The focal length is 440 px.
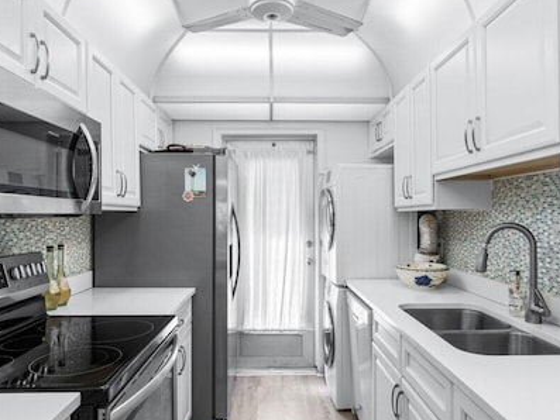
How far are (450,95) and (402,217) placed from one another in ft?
3.85

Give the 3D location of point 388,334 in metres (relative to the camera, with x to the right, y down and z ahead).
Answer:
(0.49, 0.56, 1.98)

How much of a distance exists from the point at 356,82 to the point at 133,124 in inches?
67.7

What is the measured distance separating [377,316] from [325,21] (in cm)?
148

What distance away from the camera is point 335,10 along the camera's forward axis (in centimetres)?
211

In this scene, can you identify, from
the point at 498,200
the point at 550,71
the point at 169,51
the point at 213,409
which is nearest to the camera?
the point at 550,71

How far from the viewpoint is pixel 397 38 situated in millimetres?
3022

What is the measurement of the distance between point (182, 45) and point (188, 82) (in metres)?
0.26

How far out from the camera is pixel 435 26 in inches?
104

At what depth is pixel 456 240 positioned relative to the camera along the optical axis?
284cm

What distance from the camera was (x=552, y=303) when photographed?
178 cm

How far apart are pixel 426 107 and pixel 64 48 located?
5.70 feet

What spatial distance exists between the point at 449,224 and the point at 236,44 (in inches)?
78.7

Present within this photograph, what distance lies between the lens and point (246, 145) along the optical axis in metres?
3.94

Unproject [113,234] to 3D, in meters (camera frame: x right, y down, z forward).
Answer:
(-1.04, 0.15, 2.79)

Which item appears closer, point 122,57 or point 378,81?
point 122,57

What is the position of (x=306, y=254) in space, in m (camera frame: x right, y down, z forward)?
(0.24, 0.39, 3.92)

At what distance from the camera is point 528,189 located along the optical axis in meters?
2.02

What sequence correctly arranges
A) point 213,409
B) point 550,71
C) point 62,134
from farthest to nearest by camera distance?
point 213,409
point 62,134
point 550,71

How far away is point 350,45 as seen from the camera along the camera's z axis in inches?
132

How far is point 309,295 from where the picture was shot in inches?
155

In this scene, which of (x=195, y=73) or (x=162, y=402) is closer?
(x=162, y=402)

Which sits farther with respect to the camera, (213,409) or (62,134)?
(213,409)
